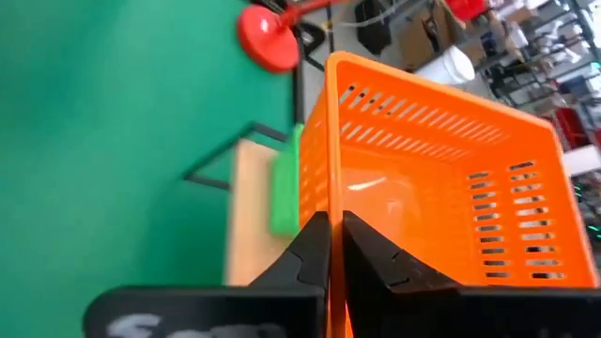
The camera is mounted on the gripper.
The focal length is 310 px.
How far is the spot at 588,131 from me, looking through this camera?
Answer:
367.2 cm
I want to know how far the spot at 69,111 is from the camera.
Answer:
35.5 cm
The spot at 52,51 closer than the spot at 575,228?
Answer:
no
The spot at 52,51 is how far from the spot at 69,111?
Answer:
7.8 cm
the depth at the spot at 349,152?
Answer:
19.3 cm
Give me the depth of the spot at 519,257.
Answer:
18.4 cm
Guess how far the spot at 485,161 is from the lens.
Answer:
21.0 cm
